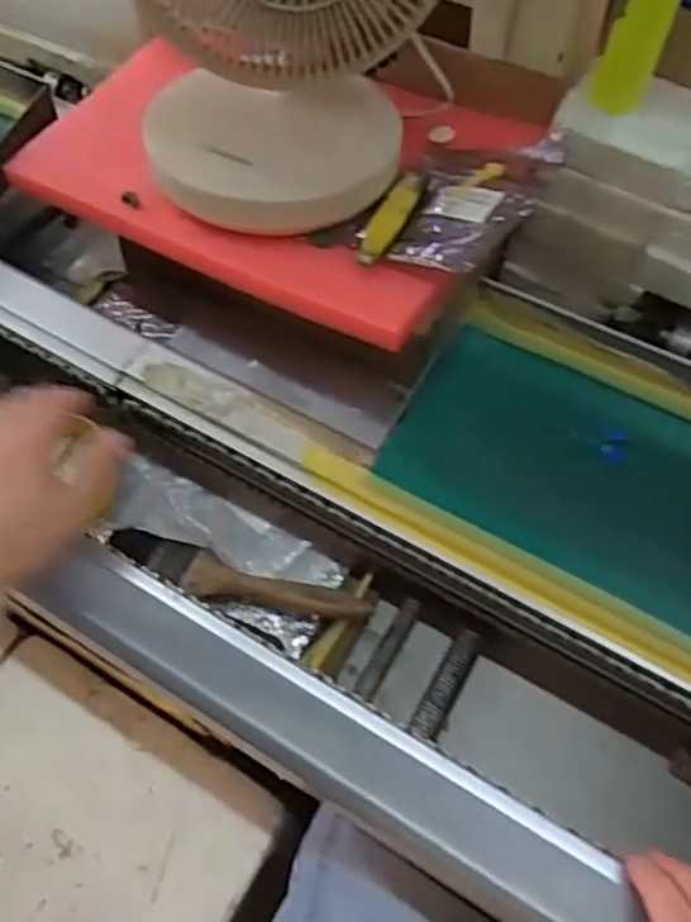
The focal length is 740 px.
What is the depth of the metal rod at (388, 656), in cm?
51.1
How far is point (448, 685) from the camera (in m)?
0.485
